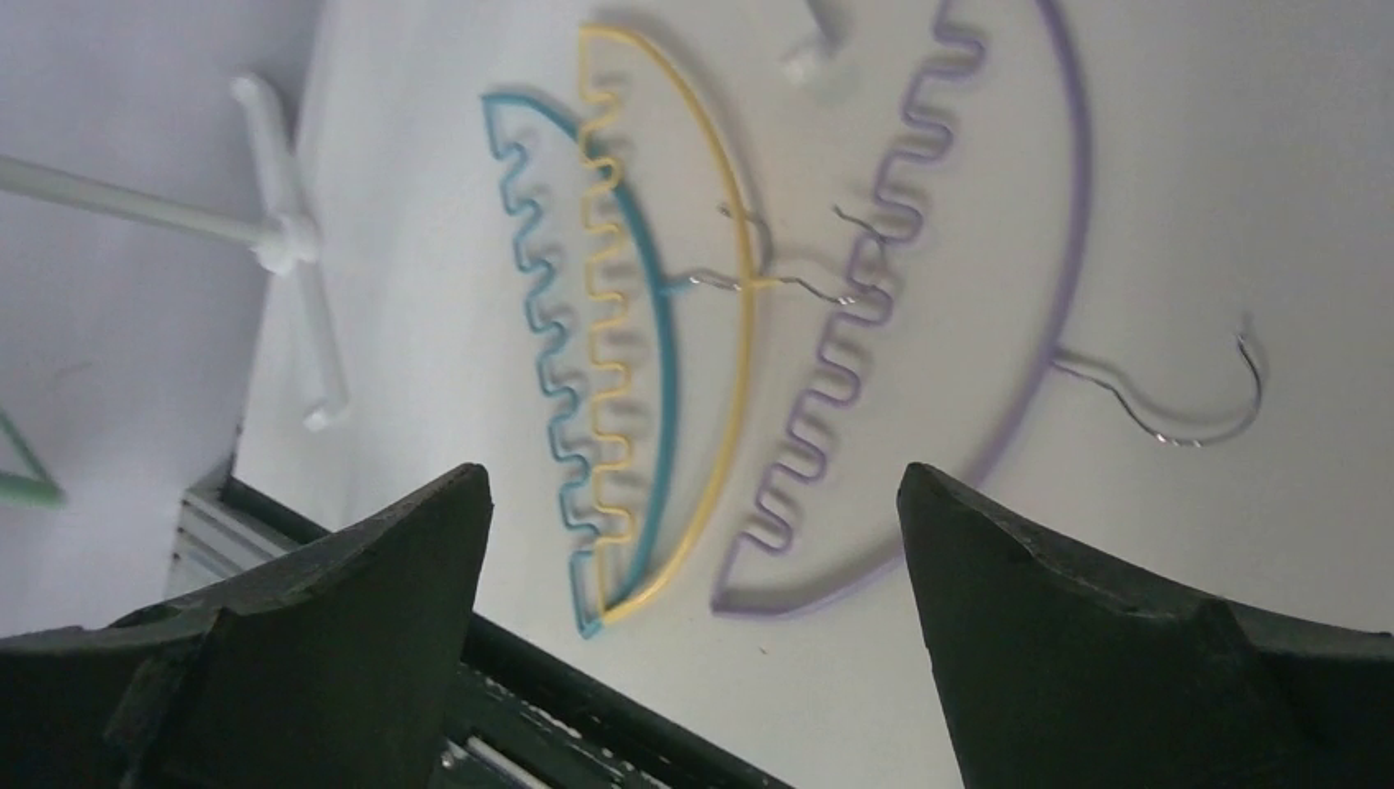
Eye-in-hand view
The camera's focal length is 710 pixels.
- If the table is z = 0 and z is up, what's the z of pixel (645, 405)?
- 0 millimetres
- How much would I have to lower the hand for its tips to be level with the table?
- 265 millimetres
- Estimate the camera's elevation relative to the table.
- 395 millimetres
